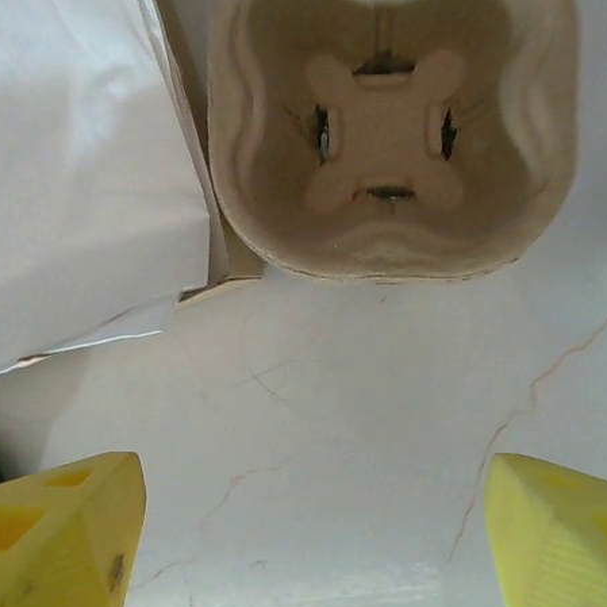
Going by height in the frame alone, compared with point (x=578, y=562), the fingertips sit higher.
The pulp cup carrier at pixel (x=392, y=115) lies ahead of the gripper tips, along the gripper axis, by 13.3 cm.
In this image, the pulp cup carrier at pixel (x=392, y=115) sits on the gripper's right.
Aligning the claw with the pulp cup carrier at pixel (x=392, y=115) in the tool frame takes 2.8 cm to the right and 4.2 cm up.
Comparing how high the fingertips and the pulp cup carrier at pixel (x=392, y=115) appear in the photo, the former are lower.
